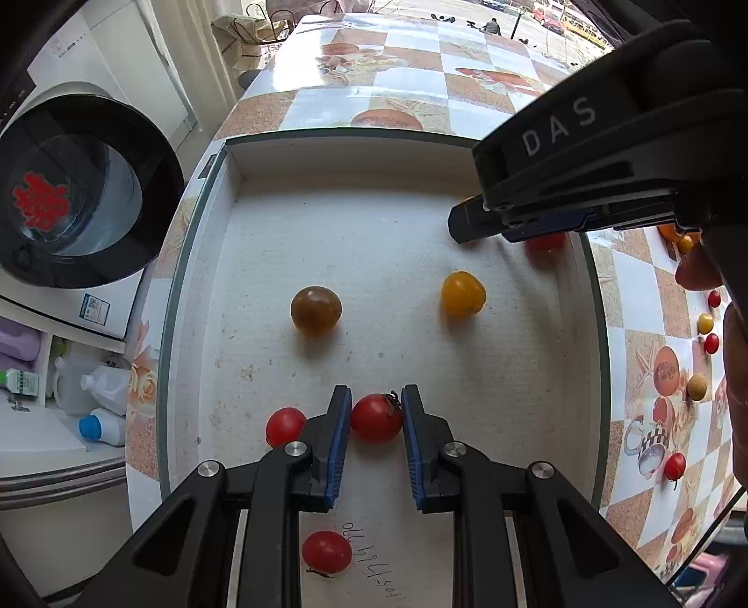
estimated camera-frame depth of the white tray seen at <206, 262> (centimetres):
13.4
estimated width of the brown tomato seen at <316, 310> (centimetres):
2.2
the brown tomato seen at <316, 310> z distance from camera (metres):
0.120
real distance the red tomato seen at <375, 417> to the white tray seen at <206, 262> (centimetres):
11.7
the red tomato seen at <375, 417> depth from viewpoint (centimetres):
11.4
